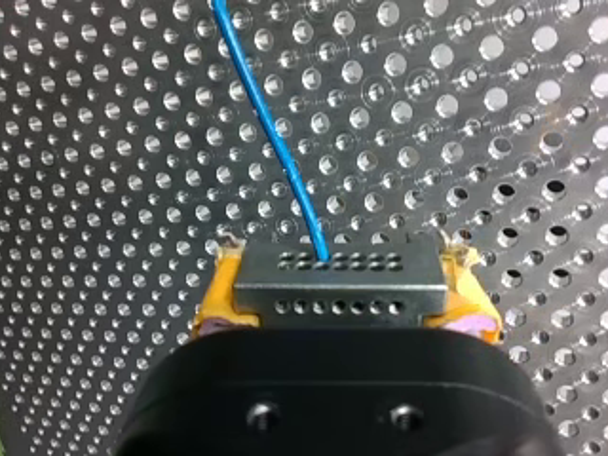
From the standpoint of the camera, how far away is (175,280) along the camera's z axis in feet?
1.147

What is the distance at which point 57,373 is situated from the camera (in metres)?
0.431

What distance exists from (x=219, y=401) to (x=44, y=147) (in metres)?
0.323

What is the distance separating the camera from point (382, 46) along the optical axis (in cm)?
24.8

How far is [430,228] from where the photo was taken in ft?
0.874

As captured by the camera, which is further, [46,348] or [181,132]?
[46,348]

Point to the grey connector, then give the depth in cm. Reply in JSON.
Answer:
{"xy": [337, 276], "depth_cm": 11.2}

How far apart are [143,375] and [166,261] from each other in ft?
0.305

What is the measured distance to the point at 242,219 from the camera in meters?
0.313

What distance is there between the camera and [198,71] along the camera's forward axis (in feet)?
0.961

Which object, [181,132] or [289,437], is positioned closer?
[289,437]

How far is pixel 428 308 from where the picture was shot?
109mm

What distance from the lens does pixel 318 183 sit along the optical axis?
28.3 centimetres

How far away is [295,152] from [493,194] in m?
0.097

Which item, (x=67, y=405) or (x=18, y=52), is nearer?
(x=18, y=52)

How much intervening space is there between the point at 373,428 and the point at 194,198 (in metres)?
0.264

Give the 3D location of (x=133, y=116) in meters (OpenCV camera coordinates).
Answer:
(-0.092, -0.060, 0.320)

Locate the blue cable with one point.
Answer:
[270,133]

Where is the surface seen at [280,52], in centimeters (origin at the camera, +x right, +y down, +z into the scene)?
(-1.1, -8.1, 26.9)
